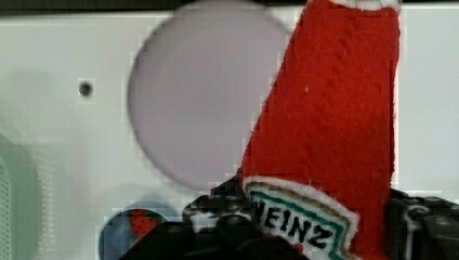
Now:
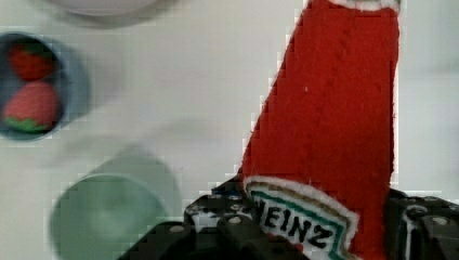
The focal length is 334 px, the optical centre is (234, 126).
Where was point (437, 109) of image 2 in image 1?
out of view
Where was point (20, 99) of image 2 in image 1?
out of view
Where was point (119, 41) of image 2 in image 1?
out of view
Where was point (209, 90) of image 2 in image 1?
out of view
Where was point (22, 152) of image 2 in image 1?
out of view
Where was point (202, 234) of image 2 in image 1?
on the gripper
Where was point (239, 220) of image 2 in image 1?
on the gripper
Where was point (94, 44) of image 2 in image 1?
out of view
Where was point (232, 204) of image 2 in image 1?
on the gripper
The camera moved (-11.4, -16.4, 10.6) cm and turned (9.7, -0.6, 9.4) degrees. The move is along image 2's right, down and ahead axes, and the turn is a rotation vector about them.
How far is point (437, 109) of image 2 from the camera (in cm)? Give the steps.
Same point in image 1: out of view, so can't triangulate
Depth ≈ 36.5 cm
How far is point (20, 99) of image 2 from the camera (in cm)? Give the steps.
Same point in image 1: out of view, so can't triangulate
Depth ≈ 35.2 cm
